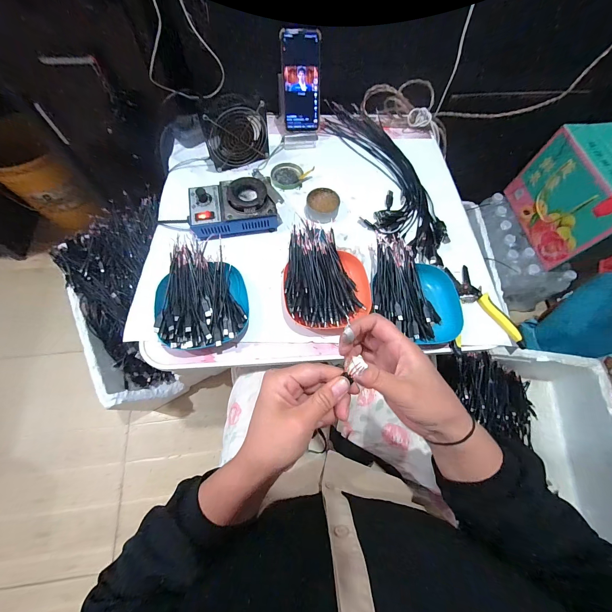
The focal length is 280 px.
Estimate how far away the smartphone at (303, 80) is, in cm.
57.8
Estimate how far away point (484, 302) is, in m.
0.466
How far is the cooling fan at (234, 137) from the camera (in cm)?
54.7
